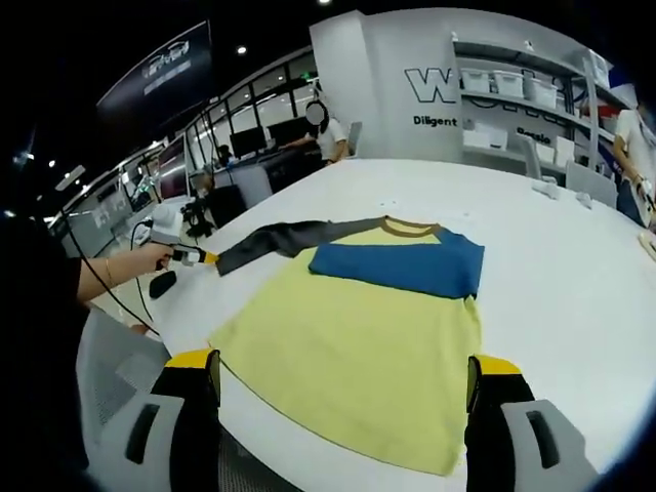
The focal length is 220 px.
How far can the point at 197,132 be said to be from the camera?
429.9 centimetres

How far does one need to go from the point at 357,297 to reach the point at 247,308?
0.183 m

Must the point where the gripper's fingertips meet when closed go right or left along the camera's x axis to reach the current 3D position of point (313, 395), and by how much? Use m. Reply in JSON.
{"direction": "left", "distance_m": 0.041}

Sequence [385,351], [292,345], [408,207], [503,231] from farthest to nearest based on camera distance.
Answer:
[408,207] > [503,231] > [292,345] > [385,351]

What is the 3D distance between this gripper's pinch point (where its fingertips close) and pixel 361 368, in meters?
0.124

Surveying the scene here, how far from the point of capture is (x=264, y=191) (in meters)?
2.153

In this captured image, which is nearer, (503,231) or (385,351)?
(385,351)

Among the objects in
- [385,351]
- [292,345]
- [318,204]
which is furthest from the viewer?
[318,204]

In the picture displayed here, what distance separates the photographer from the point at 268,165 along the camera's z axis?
200.5cm

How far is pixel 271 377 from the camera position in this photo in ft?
0.748

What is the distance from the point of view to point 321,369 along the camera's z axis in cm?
23.2

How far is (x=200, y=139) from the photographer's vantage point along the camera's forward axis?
442.4cm

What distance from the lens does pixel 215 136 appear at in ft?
13.685

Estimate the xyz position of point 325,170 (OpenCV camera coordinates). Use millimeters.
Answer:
(-72, -428, 1017)

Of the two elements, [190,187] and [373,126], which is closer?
[190,187]

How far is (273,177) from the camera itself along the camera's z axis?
6.911 ft

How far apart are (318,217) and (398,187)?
30.2cm

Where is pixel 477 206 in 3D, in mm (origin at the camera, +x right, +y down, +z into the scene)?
(376, -137, 496)

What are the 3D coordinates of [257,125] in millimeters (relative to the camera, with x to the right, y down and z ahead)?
(-1649, -2636, 3543)

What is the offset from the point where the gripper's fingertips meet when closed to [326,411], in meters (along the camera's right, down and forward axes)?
(-0.026, 0.110, 0.060)

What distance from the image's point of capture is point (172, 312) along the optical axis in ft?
1.147

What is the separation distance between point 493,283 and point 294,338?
0.317 metres

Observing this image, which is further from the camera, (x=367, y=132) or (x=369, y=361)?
(x=367, y=132)

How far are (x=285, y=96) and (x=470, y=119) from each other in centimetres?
307.3

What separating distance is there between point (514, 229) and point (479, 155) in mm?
2064

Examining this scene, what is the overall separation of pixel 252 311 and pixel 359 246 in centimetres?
23.0

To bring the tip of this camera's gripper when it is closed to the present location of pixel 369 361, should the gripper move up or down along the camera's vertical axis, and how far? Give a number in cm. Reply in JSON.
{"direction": "down", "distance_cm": 6.8}
